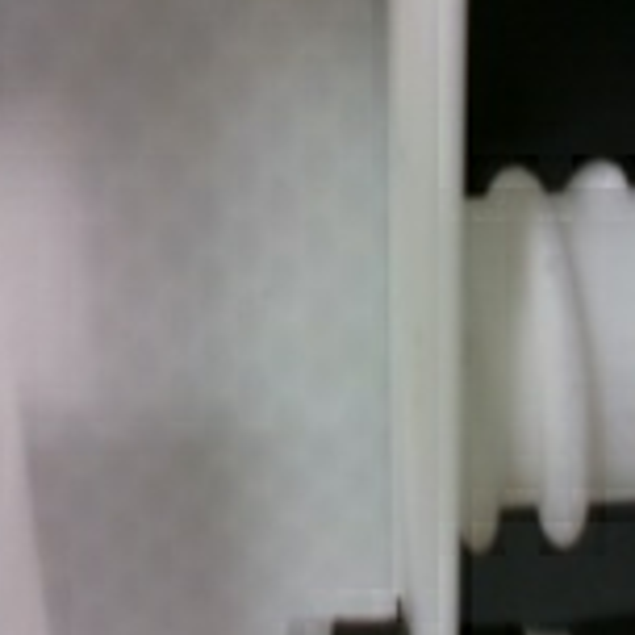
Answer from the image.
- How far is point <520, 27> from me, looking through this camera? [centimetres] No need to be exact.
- 10 centimetres
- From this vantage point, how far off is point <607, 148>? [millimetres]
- 102 millimetres
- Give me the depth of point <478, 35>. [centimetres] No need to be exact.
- 10 centimetres
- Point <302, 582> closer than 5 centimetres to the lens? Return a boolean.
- False
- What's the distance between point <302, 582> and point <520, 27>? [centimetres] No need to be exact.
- 7 centimetres
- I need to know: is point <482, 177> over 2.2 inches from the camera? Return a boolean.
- True
